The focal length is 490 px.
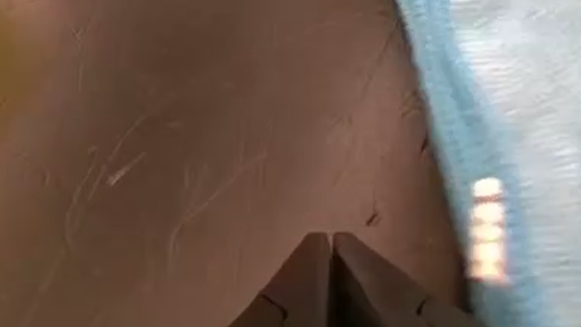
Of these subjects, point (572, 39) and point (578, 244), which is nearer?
point (578, 244)

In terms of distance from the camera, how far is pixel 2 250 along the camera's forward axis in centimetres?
13.3

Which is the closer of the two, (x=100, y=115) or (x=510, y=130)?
(x=510, y=130)

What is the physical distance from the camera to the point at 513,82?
0.126 m

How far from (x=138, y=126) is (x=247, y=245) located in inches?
2.04

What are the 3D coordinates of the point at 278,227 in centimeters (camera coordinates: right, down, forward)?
(-0.3, 1.6, 12.4)

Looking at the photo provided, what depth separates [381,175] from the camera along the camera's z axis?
0.412 feet

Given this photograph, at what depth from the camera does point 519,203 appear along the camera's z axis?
4.43 inches

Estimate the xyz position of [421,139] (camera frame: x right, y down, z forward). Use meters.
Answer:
(0.035, -0.006, 0.128)

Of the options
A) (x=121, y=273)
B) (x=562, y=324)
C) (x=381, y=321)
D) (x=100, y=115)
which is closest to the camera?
(x=381, y=321)

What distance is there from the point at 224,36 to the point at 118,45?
3.6cm

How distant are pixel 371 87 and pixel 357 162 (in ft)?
0.078

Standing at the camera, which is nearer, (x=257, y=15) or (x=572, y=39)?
(x=572, y=39)

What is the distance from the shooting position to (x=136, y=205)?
5.22 inches

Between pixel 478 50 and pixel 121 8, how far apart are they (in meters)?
0.118

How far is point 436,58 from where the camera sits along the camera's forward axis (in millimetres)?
131

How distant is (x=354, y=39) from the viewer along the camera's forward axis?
0.147m

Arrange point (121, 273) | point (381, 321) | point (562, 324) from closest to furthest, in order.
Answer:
point (381, 321) → point (562, 324) → point (121, 273)

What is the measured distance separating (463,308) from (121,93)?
0.377 ft

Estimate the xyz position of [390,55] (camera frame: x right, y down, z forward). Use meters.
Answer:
(0.029, -0.031, 0.142)

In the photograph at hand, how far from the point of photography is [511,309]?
0.103 m

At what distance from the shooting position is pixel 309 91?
5.53 inches
